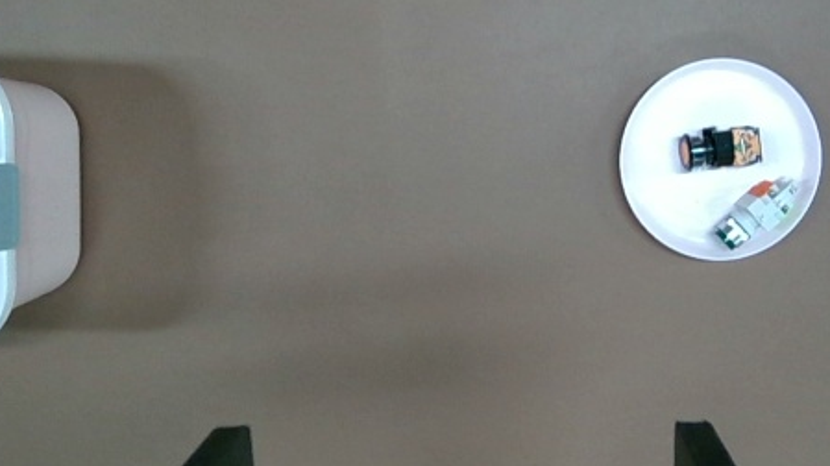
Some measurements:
**Edge to edge, how wide is the white plate located at (677,202)?**
18.7cm

**camera to the white plate located at (677,202) distance pls**
66.9cm

